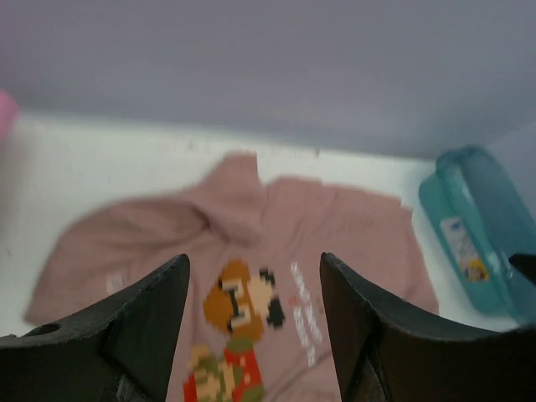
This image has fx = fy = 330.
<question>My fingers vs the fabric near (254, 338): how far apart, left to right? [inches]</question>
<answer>0.7 inches left</answer>
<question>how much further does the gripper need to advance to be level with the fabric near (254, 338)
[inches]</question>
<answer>~2.9 inches</answer>
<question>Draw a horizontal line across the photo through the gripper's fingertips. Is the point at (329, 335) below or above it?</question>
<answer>below</answer>
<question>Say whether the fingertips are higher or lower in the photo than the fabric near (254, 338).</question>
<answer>higher</answer>
